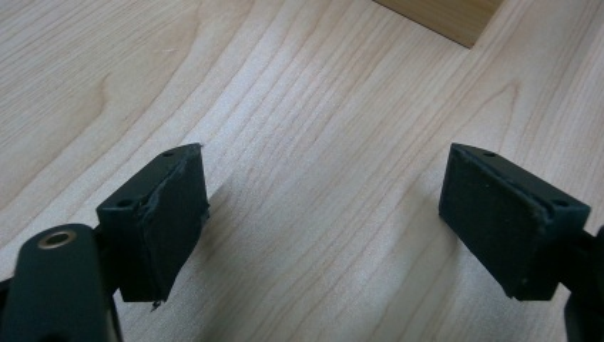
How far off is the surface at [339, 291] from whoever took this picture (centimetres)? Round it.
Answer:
Estimated at 9 cm.
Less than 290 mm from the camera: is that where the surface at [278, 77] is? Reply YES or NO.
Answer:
YES.
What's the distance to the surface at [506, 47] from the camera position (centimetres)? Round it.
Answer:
Around 13 cm.
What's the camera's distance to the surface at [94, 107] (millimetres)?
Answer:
About 118 mm from the camera.
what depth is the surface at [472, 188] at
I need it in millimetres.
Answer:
I'd estimate 75 mm.
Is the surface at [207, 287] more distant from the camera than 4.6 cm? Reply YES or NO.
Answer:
YES.
